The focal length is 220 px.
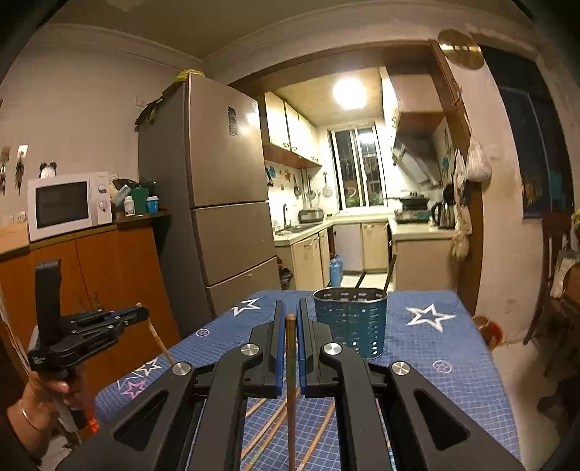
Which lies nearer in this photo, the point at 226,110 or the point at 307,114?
the point at 226,110

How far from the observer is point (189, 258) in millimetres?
958

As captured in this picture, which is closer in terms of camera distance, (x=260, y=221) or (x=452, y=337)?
(x=452, y=337)

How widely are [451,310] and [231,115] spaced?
1.292 meters

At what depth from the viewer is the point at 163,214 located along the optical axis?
3.039 ft

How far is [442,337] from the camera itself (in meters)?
0.399

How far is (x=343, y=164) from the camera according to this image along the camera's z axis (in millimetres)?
3324

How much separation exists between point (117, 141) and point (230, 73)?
3.429 feet

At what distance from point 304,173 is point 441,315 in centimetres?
324.5

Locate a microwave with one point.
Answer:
[69,204]

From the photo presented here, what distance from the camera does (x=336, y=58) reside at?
1.089 m

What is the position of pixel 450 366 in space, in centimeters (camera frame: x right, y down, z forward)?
(31.5, 23.2, 30.2)

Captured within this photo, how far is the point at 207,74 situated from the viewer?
1443 millimetres

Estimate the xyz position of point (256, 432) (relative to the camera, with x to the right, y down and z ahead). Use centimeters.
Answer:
(-5.0, 28.8, 25.6)

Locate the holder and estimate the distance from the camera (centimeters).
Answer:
[350, 324], 40.7 centimeters

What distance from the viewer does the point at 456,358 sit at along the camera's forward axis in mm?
315

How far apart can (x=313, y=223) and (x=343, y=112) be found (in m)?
1.675

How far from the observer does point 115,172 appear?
971 mm

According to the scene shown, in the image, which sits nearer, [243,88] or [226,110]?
[226,110]
